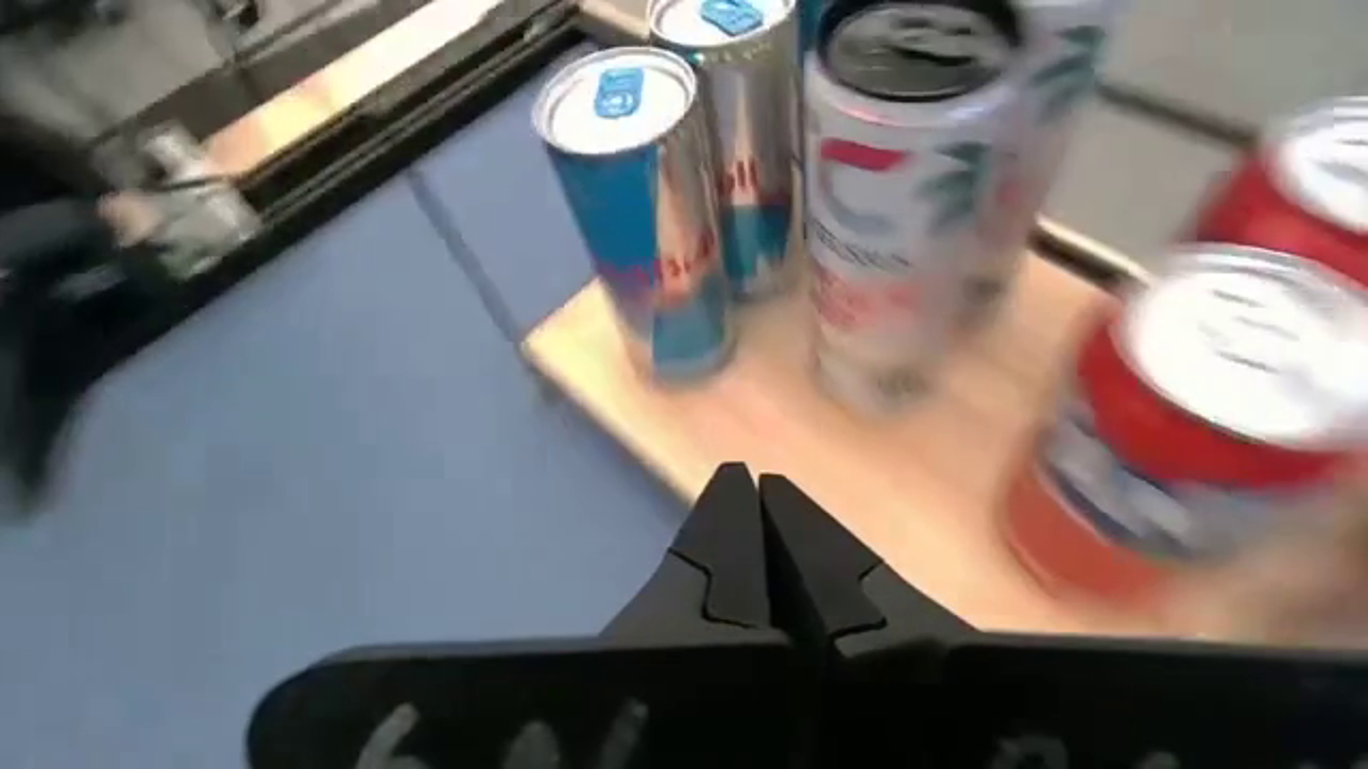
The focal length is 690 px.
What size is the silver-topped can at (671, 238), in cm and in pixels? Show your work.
Real size ≈ 13.7 cm
Endpoints: (595, 54), (724, 364)
Size in the image = √((724 − 595)² + (364 − 54)²) = 336 px
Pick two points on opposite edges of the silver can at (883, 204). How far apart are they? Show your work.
Real size ≈ 5.4 cm
Endpoints: (806, 202), (987, 209)
Size in the image = √((987 − 806)² + (209 − 202)²) = 181 px
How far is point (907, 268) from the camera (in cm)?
21.5
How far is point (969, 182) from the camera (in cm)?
19.0
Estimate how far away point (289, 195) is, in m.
0.48
